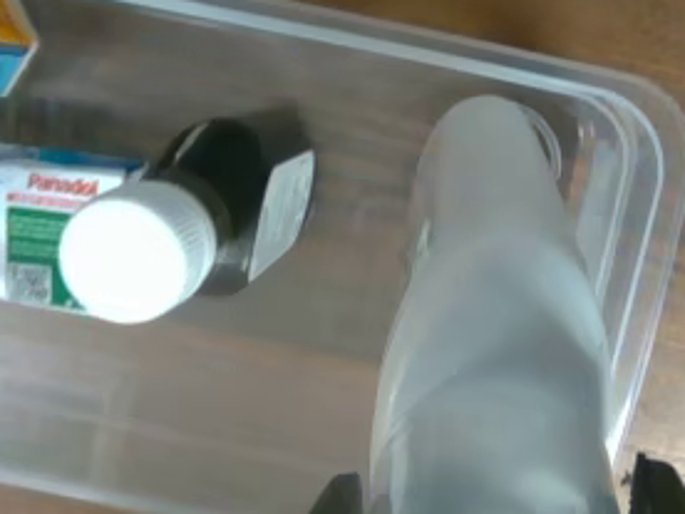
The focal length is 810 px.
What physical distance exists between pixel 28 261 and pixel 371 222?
116mm

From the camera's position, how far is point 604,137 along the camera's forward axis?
0.273 meters

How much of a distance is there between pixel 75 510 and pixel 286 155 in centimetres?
19.0

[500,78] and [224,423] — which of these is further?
[224,423]

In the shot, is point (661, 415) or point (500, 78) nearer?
point (500, 78)

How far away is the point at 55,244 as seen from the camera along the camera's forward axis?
0.922 feet

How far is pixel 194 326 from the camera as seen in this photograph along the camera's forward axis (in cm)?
31.8

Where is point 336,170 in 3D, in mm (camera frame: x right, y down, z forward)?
(-1, -31, 292)

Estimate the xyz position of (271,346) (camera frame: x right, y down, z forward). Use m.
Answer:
(-0.025, 0.034, 0.314)

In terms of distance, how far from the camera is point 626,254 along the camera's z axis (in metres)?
0.281

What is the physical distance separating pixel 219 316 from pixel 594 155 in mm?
152

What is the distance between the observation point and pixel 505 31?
270mm

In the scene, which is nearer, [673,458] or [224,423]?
[673,458]

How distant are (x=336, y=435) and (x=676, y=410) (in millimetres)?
131

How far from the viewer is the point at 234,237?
217 mm

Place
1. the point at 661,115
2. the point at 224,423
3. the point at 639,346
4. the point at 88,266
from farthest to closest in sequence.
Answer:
the point at 224,423 > the point at 639,346 > the point at 661,115 > the point at 88,266

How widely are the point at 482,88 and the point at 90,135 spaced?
14.3cm

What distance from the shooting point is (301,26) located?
28.2 cm

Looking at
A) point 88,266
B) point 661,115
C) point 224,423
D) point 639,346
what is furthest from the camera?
point 224,423

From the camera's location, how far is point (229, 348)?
1.043ft

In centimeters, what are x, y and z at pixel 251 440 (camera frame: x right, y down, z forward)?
(-3.4, 7.2, 32.6)

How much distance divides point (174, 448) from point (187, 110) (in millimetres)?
133

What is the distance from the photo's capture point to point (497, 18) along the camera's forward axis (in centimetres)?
27.0
